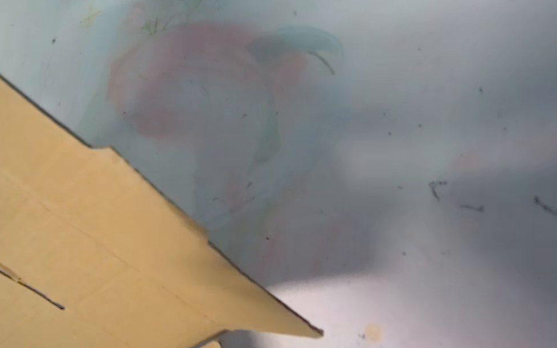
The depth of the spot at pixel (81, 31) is 0.315 m.
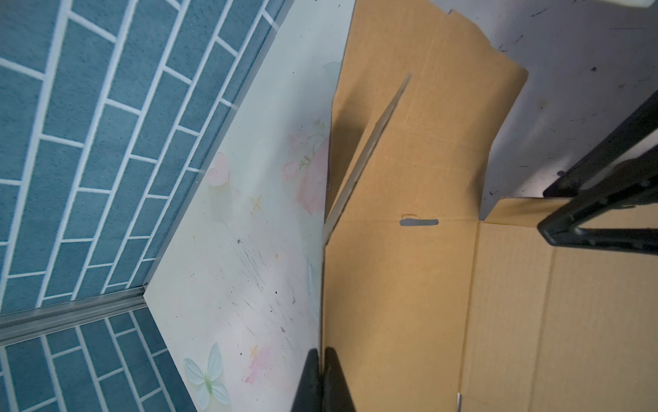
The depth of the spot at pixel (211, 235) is 0.374 m.
